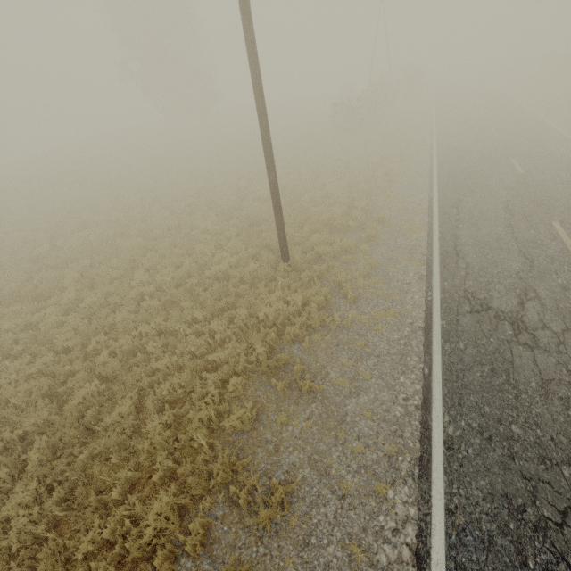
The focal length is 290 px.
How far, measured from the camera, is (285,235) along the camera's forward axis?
9391mm

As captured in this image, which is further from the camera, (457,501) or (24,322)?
(24,322)

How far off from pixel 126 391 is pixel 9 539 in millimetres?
2757

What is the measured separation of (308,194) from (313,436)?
1148cm

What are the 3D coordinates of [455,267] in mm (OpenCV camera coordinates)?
(5158, -555, 8664)

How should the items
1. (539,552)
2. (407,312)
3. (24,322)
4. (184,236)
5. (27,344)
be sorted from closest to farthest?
1. (539,552)
2. (407,312)
3. (27,344)
4. (24,322)
5. (184,236)

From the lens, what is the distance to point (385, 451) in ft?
16.5

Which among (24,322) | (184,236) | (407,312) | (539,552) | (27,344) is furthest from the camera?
(184,236)

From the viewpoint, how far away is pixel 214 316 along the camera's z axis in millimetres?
8680

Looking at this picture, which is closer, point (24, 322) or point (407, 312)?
point (407, 312)

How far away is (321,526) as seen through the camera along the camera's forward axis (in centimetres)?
440

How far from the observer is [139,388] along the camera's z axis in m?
6.92

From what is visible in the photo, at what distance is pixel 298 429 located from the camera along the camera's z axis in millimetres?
5609

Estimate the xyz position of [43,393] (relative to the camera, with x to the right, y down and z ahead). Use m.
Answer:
(-5.93, 2.65, 6.98)

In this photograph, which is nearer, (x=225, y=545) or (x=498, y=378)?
(x=225, y=545)

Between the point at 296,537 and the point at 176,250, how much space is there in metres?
10.2

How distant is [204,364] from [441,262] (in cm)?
766

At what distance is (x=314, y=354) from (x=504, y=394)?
150 inches

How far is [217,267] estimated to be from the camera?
9.94 m

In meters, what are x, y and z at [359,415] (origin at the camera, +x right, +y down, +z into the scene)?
(1.48, 2.58, 5.66)

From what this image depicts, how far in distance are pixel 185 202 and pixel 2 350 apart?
1007cm

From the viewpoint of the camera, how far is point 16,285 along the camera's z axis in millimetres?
10734
